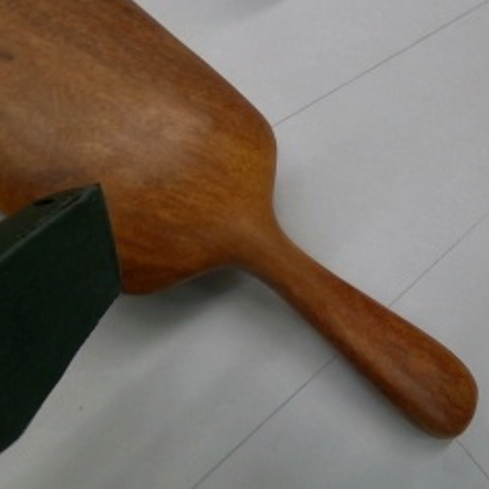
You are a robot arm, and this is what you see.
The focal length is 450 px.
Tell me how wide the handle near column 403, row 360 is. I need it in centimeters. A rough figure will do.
2
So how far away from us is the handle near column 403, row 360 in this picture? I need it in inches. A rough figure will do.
6
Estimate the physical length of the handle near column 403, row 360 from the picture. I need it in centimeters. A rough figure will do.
10
